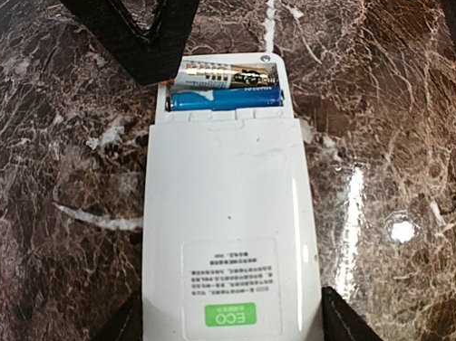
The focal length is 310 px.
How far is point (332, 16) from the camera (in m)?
0.16
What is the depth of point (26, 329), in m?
0.09
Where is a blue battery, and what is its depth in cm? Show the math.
Position in the image: (219, 99)
Edge pixels: (166, 102), (281, 97)
Apparent size = √((281 − 166)² + (102 − 97)²) = 115 px
True size ≈ 4.4 cm
Distance from the camera = focal length × true size ÷ apparent size = 310 × 4.4 ÷ 115 = 11.9 cm
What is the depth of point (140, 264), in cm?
10.3
